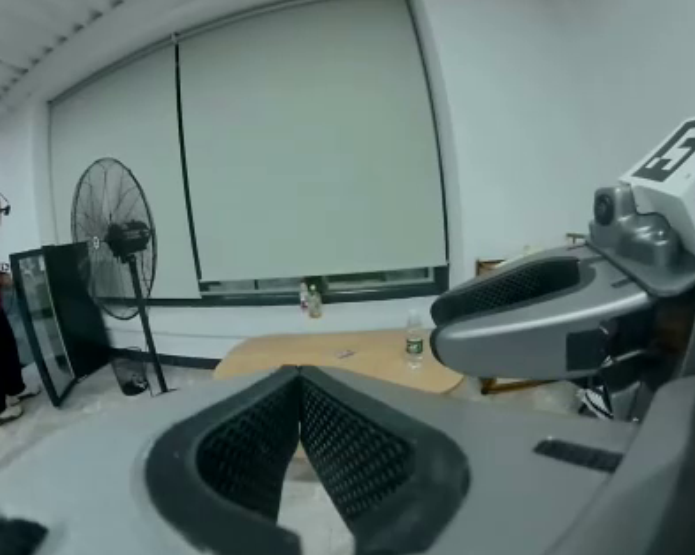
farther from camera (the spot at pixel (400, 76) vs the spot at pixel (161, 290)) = the spot at pixel (161, 290)
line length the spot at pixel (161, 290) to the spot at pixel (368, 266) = 5.3 ft
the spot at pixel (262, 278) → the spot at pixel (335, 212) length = 2.2 ft
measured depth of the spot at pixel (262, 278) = 5.9 ft
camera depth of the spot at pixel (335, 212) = 5.5 ft
